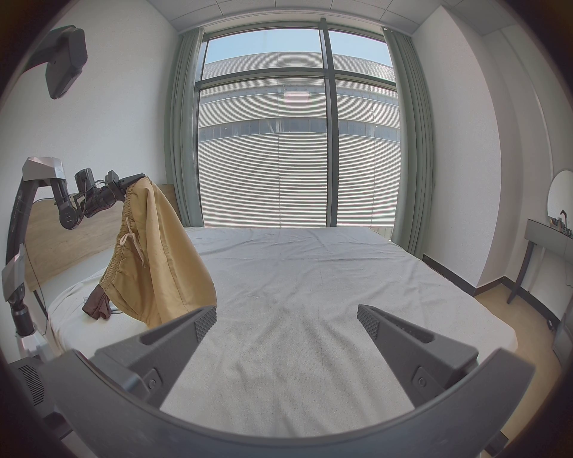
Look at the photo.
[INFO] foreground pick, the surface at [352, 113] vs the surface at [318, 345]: The surface at [318, 345].
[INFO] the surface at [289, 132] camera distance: 1.40 metres.
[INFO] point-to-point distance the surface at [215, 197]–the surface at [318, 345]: 1.62 metres.
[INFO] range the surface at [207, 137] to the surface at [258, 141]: 0.58 metres.
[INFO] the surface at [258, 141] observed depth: 1.42 metres.
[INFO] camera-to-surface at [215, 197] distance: 1.55 metres.
